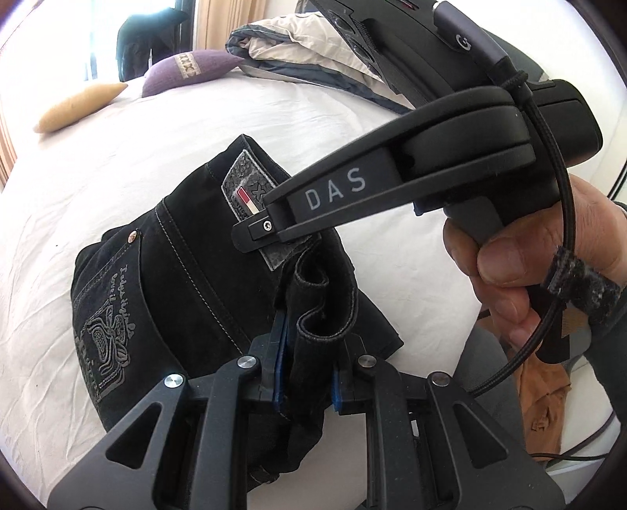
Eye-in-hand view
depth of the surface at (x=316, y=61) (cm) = 74.0
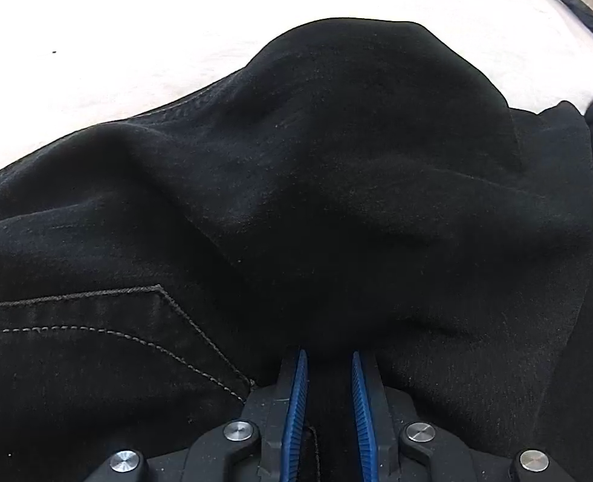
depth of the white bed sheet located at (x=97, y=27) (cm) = 16.3
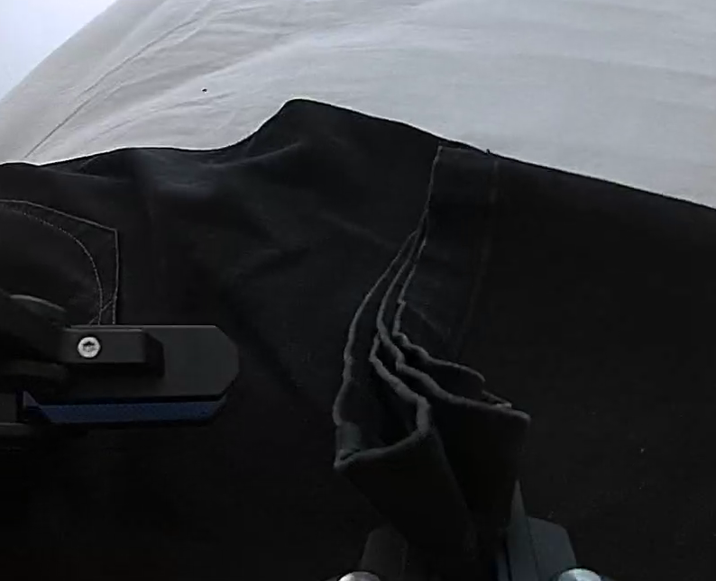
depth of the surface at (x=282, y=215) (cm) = 22.7
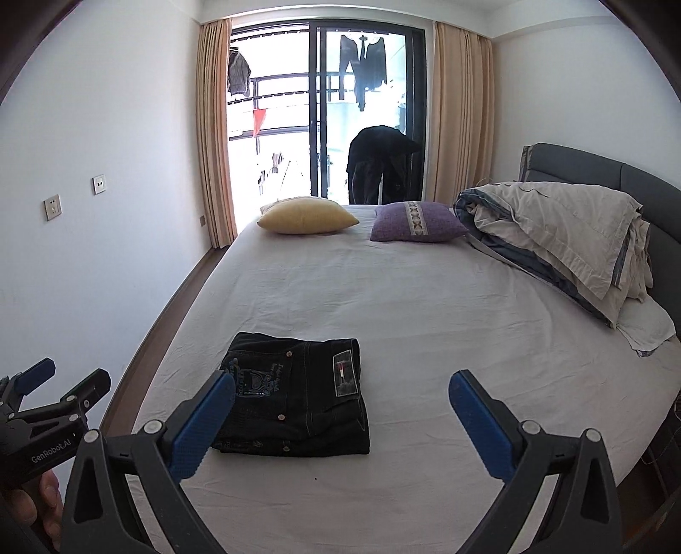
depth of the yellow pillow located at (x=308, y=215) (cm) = 107.2
